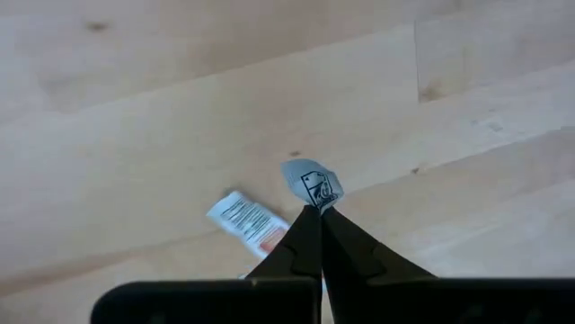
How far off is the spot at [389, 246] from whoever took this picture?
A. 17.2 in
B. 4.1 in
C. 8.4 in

C

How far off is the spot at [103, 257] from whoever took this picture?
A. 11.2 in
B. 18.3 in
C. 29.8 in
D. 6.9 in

D

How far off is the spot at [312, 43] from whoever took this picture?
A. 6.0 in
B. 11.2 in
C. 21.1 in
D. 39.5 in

A

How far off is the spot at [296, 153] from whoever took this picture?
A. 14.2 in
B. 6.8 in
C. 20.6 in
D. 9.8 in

B

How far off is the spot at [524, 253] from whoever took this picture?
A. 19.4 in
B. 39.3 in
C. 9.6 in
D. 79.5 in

C

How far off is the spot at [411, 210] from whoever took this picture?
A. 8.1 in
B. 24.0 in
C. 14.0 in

A

